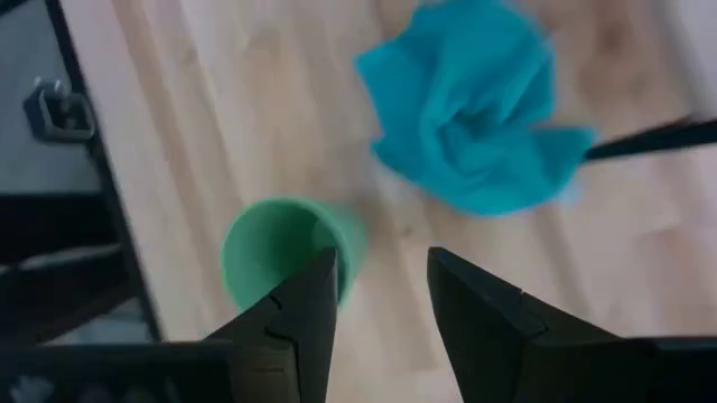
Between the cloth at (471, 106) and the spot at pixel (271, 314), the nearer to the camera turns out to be the spot at pixel (271, 314).
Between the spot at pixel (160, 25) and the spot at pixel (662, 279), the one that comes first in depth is the spot at pixel (662, 279).
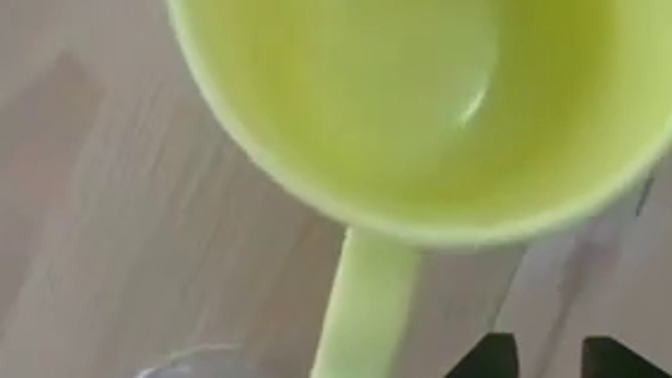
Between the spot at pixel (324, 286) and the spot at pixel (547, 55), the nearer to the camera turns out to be the spot at pixel (547, 55).
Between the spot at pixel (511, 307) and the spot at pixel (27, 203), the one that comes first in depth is the spot at pixel (27, 203).
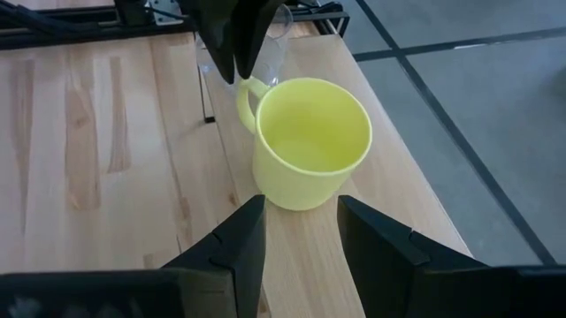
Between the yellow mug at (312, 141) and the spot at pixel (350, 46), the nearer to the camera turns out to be the yellow mug at (312, 141).
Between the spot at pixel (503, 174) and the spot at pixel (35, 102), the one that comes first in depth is the spot at pixel (35, 102).
